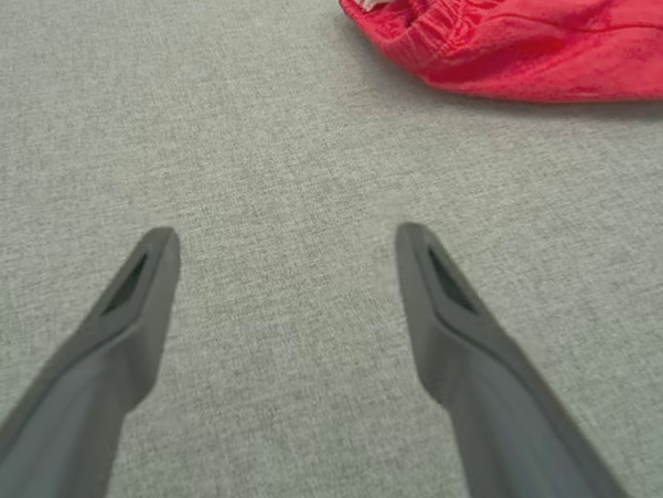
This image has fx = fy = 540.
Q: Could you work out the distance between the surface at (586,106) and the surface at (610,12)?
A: Around 3.9 cm
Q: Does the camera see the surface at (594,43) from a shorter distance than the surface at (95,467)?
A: No
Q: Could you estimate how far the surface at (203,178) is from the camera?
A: Around 19.6 cm
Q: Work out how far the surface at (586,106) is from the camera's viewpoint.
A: Around 23.8 cm
